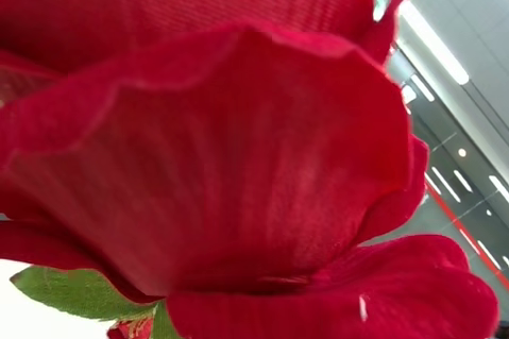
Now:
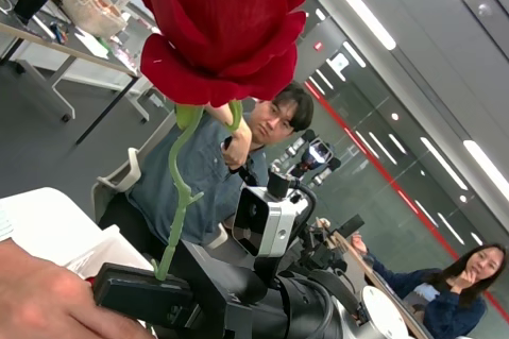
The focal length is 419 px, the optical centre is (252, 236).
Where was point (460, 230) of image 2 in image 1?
out of view
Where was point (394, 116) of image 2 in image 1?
[462, 152]
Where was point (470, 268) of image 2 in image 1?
out of view
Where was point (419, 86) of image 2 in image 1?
[491, 123]
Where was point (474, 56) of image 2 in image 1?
out of view
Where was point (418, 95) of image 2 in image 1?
[489, 131]
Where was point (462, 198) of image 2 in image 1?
out of view
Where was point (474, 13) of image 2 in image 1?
out of view
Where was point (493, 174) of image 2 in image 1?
out of view
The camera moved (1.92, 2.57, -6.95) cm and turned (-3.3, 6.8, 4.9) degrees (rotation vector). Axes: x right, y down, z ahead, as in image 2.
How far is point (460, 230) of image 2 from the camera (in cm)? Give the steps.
In image 1: out of view, so can't triangulate
Depth by eye ≈ 496.1 cm
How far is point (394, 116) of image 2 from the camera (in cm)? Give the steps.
In image 1: (462, 152)
Lens distortion: small
Without the rotation = (462, 152) rotated by (3.3, -6.8, -4.9) degrees = (397, 116)
Disparity in x = 397 - 394 = 3 px, too small to triangulate
Depth by eye ≈ 488.4 cm
